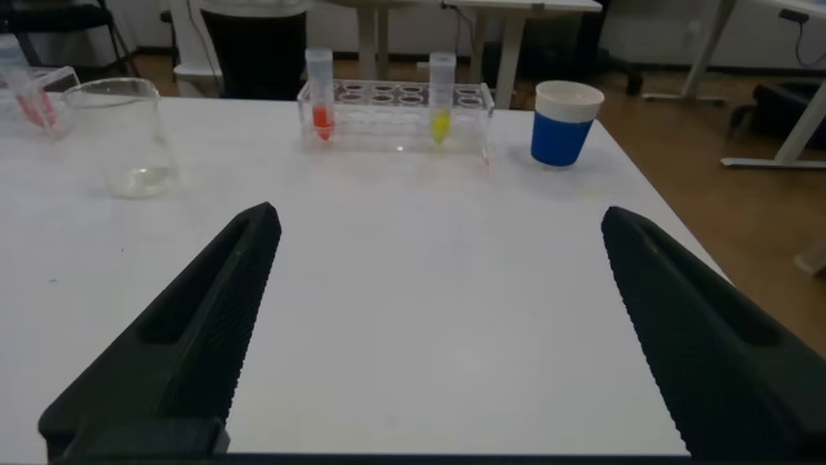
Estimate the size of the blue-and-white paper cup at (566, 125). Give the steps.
Physical size ≈ 10.4 cm
Edge pixels: (564, 165), (570, 81)
Size in the image = √((570 − 564)² + (165 − 81)²) = 84 px
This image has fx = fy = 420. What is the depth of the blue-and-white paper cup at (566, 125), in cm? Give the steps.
Depth = focal length × physical size / size in the image = 420 × 10.4 / 84 = 52.0 cm
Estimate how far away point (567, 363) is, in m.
0.31
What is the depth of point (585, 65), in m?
3.02
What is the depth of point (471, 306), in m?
0.35
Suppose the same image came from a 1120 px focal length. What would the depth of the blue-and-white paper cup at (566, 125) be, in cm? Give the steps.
Depth = focal length × physical size / size in the image = 1120 × 10.4 / 84 = 138.7 cm
